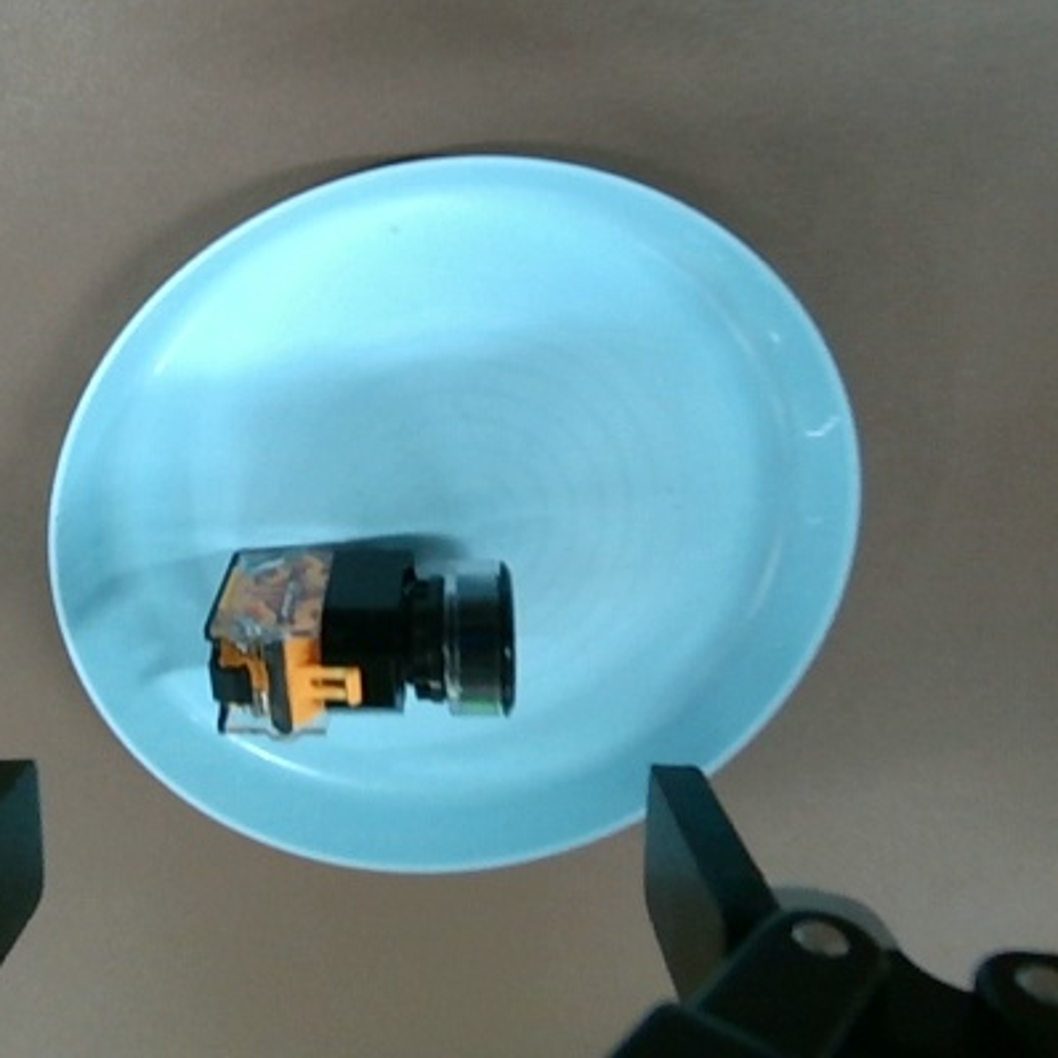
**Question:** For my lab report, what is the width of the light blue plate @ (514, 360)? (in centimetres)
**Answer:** 18.4 centimetres.

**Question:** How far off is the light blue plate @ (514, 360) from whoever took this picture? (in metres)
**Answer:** 0.237 metres.

